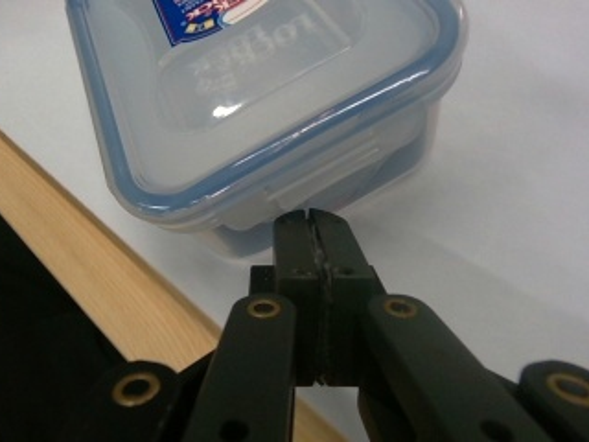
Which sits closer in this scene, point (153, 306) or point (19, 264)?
point (153, 306)

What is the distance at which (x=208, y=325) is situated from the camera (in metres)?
0.14

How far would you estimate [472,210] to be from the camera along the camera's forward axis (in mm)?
131

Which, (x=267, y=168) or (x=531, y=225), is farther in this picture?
(x=531, y=225)

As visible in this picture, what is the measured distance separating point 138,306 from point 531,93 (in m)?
0.16

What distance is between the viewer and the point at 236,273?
140 millimetres

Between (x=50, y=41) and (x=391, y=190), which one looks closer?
(x=391, y=190)

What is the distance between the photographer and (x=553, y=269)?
0.12 m

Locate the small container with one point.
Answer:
(253, 94)

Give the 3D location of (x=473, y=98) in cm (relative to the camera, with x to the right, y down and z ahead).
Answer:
(6.4, -4.4, 14.7)

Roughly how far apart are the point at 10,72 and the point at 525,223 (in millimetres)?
266

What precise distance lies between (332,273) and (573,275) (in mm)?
83

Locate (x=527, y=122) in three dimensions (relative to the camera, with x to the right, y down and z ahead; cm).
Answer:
(7.7, -3.3, 13.6)

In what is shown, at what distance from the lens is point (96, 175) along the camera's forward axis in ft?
0.58

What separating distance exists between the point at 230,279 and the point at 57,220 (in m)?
0.10

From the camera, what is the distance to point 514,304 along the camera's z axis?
0.12 meters

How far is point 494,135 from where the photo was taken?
5.42 inches

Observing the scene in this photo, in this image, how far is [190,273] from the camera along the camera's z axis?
0.15 metres
